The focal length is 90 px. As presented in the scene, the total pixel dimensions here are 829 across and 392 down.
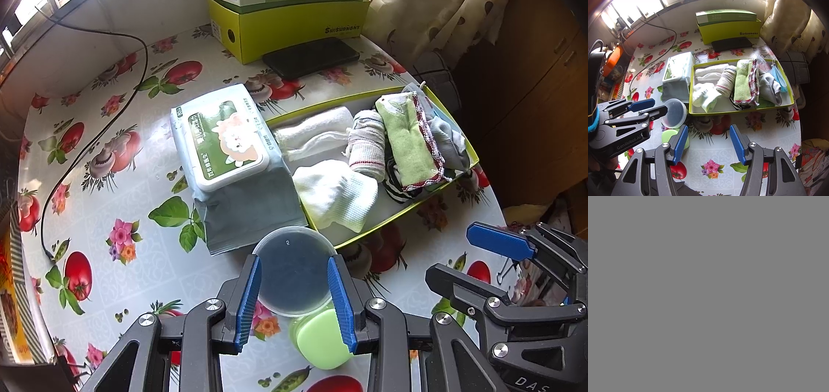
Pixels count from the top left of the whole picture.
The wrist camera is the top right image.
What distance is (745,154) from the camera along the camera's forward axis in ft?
0.225

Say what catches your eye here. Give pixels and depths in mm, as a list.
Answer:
- folded green cloth (743, 84): 189 mm
- shallow green tray (738, 111): 200 mm

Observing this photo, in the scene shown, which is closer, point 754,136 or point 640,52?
point 754,136

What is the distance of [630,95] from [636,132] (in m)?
0.442

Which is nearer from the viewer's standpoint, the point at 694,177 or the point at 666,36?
the point at 694,177

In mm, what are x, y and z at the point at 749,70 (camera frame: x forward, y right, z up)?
(187, 94, 72)

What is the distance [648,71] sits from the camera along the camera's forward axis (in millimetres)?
375

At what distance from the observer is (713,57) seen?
31.2 centimetres

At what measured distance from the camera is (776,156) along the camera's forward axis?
5.3cm

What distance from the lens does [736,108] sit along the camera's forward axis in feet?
0.741

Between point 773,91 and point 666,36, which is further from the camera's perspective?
point 666,36

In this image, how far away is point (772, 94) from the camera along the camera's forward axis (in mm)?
170

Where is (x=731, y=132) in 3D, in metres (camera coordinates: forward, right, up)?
(0.114, 0.030, -0.039)

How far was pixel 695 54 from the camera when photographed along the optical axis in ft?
1.110

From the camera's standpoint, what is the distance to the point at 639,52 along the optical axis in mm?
418

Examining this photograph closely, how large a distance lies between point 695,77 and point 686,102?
8.2cm

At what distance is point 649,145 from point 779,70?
1.632ft

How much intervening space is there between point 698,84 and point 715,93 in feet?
0.234
